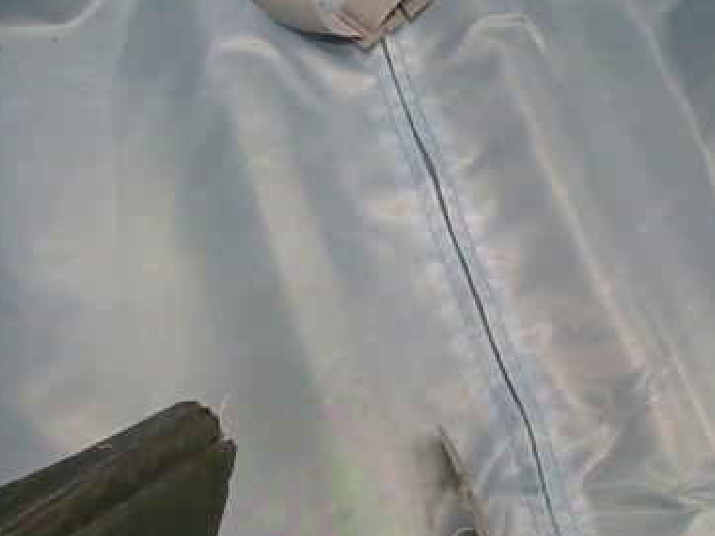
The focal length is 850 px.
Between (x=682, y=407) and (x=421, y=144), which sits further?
(x=421, y=144)

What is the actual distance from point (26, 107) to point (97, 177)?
0.142 feet

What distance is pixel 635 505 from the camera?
34.2cm

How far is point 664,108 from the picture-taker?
0.455 metres

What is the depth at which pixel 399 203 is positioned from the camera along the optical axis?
1.312 ft

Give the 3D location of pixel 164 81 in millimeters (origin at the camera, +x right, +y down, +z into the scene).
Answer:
(-82, -81, 398)

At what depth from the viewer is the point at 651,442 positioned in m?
0.354

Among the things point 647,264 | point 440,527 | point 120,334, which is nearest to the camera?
point 440,527

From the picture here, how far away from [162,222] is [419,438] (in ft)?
0.463

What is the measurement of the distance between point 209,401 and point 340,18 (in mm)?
203

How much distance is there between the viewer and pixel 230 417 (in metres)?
0.342

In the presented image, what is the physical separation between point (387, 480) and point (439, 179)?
0.489 feet

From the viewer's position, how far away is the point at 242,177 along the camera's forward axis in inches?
14.82

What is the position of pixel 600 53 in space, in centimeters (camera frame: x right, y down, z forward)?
(13.5, -11.9, 46.3)

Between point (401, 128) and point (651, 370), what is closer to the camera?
point (651, 370)

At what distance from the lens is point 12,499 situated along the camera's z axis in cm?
10.5

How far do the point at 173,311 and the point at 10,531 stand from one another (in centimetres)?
26.9

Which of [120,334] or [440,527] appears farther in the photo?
[120,334]

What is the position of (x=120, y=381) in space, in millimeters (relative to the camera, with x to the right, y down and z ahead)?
(-90, 45, 347)

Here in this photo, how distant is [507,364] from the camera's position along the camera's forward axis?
1.214 ft

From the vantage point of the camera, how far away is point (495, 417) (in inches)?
14.18

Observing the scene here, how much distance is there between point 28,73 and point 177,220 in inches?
3.74

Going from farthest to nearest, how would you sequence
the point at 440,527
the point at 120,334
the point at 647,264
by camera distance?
1. the point at 647,264
2. the point at 120,334
3. the point at 440,527
